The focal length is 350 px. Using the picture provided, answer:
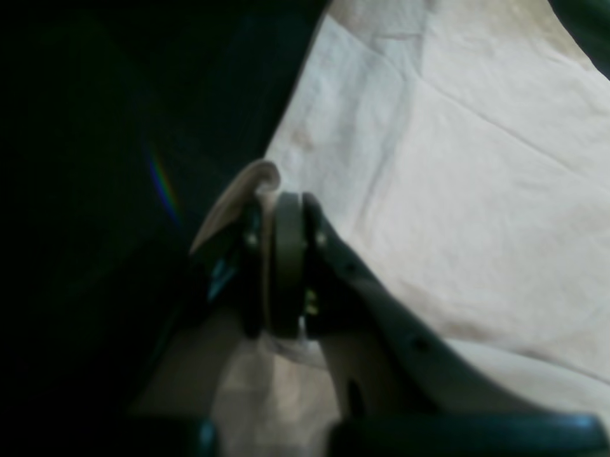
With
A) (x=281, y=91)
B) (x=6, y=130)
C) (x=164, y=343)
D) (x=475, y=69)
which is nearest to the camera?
(x=164, y=343)

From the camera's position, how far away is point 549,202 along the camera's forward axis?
23.6 centimetres

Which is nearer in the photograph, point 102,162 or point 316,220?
point 316,220

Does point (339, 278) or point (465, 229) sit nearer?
point (339, 278)

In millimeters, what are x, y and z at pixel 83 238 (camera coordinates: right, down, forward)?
(-87, 4, 129)

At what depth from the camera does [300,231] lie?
0.102m

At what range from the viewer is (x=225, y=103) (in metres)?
0.164

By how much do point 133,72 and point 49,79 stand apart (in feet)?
0.111

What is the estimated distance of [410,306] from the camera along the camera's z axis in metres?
0.177

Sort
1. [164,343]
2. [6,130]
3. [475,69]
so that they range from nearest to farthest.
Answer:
[164,343] → [6,130] → [475,69]

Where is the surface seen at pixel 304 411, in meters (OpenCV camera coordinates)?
(-0.001, 0.078, 0.145)

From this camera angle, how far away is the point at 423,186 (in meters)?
0.198

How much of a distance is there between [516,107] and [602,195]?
0.298 ft

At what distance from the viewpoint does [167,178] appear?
146 millimetres

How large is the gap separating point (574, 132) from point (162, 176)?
11.16 inches

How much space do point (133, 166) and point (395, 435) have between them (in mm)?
139

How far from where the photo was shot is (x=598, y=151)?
268 millimetres

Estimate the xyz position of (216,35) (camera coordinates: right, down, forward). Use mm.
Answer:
(-44, -96, 170)

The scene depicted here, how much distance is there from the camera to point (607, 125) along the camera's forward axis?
11.03 inches

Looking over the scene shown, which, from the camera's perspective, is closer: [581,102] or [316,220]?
[316,220]

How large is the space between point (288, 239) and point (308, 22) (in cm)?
15.1

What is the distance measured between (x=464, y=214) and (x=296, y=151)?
105mm

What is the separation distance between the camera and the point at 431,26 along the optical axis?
231mm
